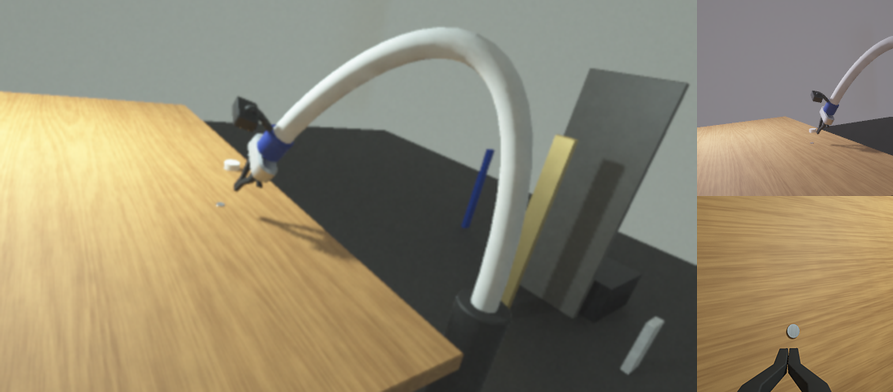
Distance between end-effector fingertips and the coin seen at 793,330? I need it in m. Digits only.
0.061
